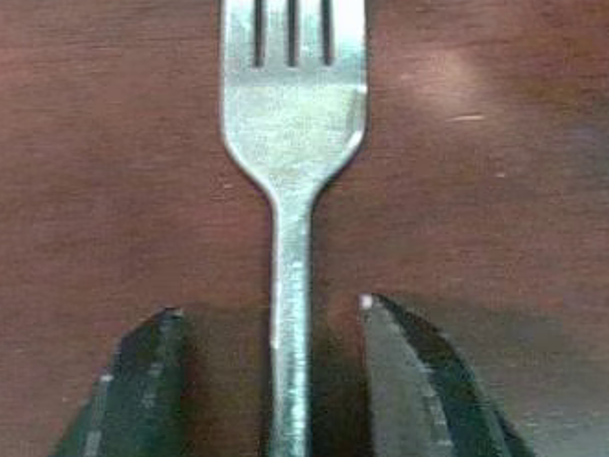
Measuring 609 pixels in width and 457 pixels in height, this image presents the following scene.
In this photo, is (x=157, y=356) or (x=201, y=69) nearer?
(x=157, y=356)

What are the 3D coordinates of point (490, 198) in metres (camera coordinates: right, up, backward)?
(0.028, 0.005, -0.118)

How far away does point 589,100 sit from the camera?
0.403 feet

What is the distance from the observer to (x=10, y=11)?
13.0 cm

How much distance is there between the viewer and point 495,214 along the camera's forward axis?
11.8cm

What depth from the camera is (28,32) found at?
129mm

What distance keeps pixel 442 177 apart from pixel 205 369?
0.154ft

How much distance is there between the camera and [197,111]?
12.3 cm

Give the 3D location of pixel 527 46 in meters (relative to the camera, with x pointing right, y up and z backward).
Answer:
(0.036, 0.030, -0.127)

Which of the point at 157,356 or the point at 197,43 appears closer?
the point at 157,356

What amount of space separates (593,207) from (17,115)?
9.4cm

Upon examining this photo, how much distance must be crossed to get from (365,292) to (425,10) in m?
0.050

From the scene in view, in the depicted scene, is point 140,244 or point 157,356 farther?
point 140,244

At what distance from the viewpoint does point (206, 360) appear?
4.42 inches

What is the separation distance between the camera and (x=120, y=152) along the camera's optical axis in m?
0.122

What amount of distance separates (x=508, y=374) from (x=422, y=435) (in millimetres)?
36

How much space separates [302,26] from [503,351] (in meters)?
0.059

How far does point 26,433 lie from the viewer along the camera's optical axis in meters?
0.108

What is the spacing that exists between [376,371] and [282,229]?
1.00 inches

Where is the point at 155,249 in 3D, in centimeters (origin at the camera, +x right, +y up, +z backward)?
(-2.4, -0.3, -11.7)

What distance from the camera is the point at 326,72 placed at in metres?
0.121
